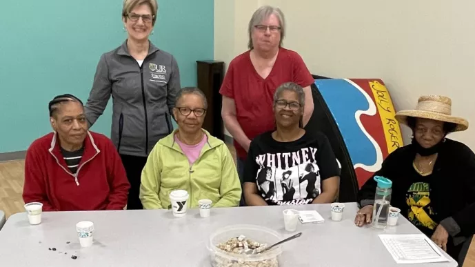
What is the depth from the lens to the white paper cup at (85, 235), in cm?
147.5
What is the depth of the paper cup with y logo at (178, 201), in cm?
173.8
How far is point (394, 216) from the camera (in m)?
1.741
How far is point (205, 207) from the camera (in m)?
1.738
